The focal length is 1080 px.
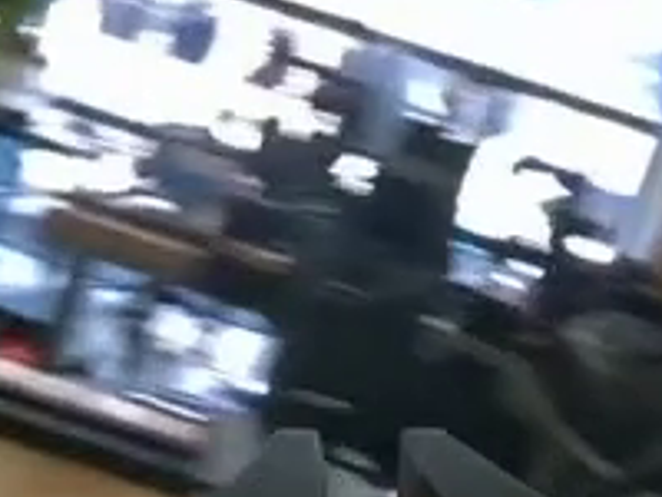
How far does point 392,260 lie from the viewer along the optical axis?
0.62m

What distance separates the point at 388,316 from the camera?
0.59m

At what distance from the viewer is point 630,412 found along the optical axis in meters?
2.50

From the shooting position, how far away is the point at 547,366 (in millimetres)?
2595

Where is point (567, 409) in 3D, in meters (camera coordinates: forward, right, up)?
(2.526, 0.548, -0.377)

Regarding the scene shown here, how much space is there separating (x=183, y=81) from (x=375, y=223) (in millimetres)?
4219

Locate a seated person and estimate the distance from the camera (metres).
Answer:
(660, 359), 2.586 metres

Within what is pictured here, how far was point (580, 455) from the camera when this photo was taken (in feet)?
8.05

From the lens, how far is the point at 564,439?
8.166 ft

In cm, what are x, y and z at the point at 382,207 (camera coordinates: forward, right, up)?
(62.9, 2.9, 2.3)

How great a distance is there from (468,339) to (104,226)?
5.494ft

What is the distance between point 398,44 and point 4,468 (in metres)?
4.11

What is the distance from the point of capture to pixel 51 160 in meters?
4.76

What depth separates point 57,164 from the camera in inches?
187.20
